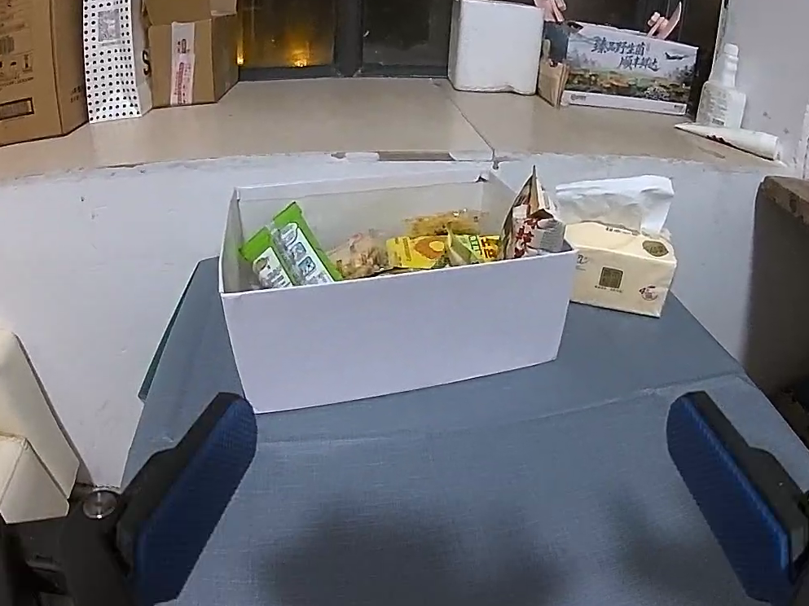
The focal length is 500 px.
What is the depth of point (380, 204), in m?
0.54
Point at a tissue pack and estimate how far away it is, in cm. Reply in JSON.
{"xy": [621, 269], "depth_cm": 51.9}
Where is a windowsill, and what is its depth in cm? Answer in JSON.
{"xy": [263, 118], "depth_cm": 69.5}
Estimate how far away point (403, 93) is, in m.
0.89
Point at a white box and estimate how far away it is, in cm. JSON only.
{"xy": [309, 346], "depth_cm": 35.6}
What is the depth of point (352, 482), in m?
0.33
